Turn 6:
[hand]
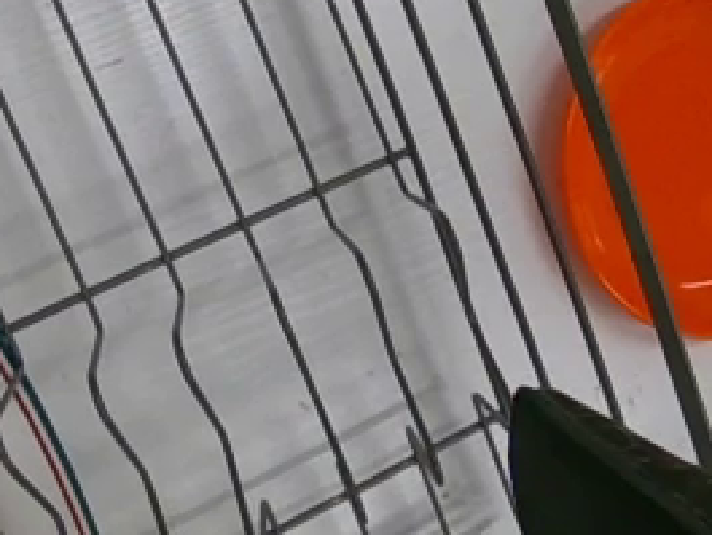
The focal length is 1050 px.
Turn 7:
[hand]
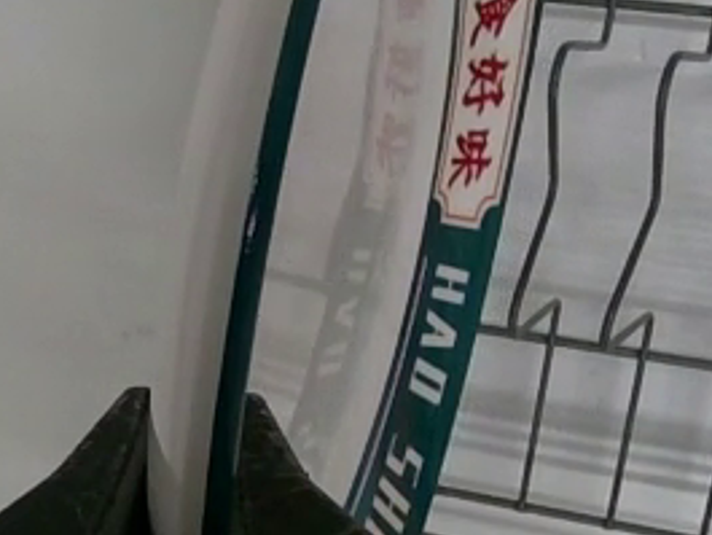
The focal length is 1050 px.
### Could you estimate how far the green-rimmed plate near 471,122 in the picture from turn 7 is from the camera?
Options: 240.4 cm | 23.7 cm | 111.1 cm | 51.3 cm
23.7 cm

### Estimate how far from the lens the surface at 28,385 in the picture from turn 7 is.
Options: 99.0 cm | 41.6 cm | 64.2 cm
41.6 cm

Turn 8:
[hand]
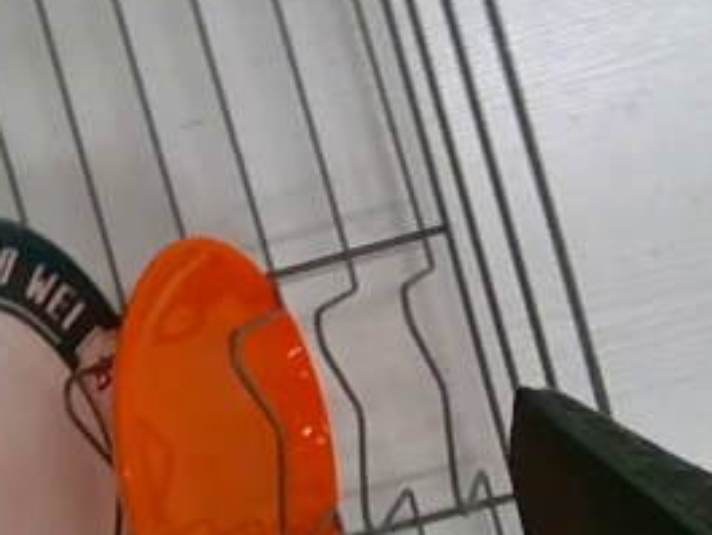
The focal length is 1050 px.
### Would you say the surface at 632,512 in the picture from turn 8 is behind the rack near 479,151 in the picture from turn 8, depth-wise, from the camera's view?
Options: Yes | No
No

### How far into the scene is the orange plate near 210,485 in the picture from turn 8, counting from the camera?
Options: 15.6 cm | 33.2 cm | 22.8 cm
33.2 cm

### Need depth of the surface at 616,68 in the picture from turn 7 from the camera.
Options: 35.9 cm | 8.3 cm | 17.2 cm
35.9 cm

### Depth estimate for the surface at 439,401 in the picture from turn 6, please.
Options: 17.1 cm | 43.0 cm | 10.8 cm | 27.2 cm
43.0 cm

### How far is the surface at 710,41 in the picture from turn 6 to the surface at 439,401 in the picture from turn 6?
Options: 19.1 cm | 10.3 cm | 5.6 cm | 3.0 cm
19.1 cm

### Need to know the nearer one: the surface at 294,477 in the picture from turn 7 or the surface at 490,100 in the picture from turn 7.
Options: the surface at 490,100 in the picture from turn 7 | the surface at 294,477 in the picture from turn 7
the surface at 294,477 in the picture from turn 7

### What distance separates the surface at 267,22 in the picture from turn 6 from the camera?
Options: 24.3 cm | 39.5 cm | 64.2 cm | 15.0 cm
39.5 cm

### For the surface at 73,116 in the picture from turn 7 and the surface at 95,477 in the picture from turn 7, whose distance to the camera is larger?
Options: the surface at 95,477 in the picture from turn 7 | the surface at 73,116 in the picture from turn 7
the surface at 73,116 in the picture from turn 7

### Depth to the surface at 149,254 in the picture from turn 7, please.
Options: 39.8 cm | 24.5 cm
39.8 cm

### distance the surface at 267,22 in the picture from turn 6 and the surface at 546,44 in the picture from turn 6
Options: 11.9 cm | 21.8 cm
11.9 cm

